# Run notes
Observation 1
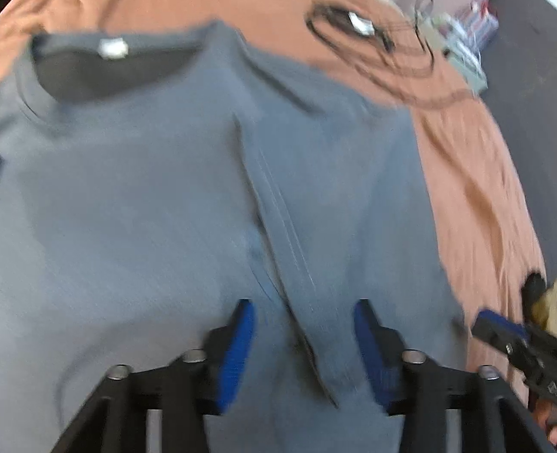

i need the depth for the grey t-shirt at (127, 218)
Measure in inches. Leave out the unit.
5.4
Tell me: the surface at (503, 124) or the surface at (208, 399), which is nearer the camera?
surface at (208, 399)
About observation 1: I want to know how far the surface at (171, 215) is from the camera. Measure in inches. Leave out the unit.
5.9
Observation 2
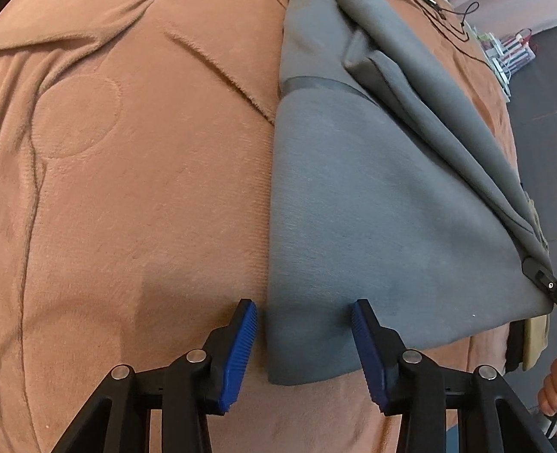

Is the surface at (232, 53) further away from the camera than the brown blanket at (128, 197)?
Yes.
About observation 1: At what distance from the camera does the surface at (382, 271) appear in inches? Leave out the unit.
7.0
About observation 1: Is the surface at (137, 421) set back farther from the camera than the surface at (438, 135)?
No.
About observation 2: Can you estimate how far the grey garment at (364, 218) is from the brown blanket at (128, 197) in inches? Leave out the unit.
4.9
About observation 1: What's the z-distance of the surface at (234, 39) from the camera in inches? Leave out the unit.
7.6
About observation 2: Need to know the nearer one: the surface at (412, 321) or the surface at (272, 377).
surface at (272, 377)
